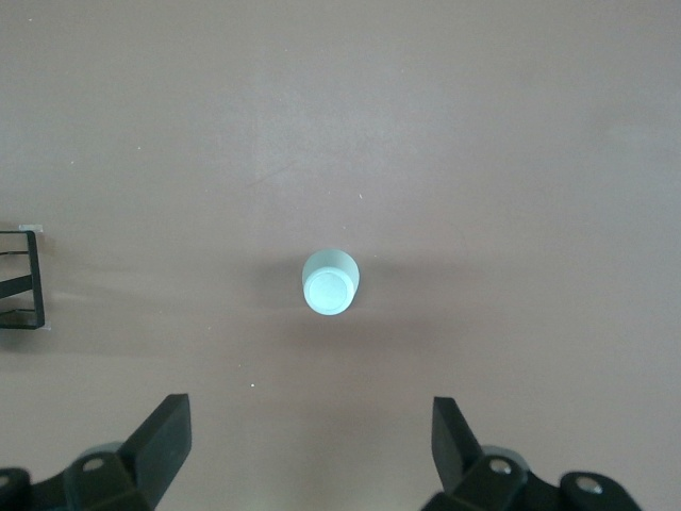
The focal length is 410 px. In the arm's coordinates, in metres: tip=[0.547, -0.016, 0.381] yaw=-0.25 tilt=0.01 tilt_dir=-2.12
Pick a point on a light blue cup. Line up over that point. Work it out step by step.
Light blue cup: at (330, 270)
Spot straight below the gripper: (332, 276)
Offset right in the picture ≈ -0.001 m
Offset up in the picture ≈ 0.006 m
Picture right, in the arm's axes = (cos(yaw), sin(yaw)) = (cos(-0.25), sin(-0.25)) = (0.969, -0.247)
Picture up, in the arm's axes = (-sin(yaw), cos(yaw)) = (0.247, 0.969)
Move = offset right × picture right + offset up × picture up = -0.001 × (0.969, -0.247) + 0.006 × (0.247, 0.969) = (0.001, 0.006) m
Target = tip + move = (0.547, -0.016) + (0.001, 0.006) = (0.548, -0.010) m
Length of the move = √(0.001² + 0.006²) = 0.006 m
Already lined up (within 0.02 m)? 0.006 < 0.02, so yes
